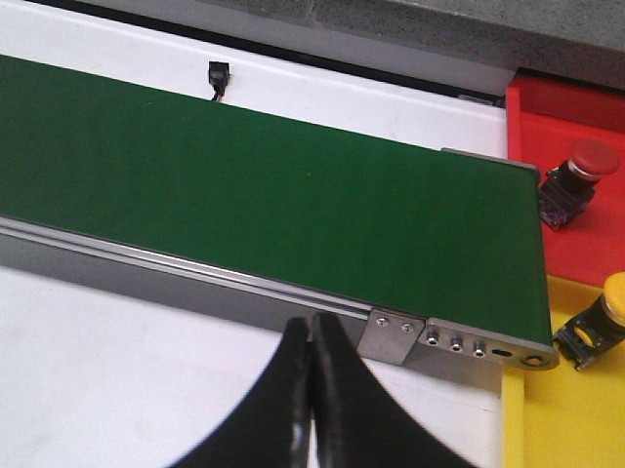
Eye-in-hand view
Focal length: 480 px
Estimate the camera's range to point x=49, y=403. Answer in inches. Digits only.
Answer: 12.1
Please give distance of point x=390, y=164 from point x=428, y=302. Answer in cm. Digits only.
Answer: 11.7
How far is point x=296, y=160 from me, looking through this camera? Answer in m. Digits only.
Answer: 0.359
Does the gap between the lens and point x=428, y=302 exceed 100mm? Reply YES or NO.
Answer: YES
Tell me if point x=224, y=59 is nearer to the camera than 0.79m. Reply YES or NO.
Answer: YES
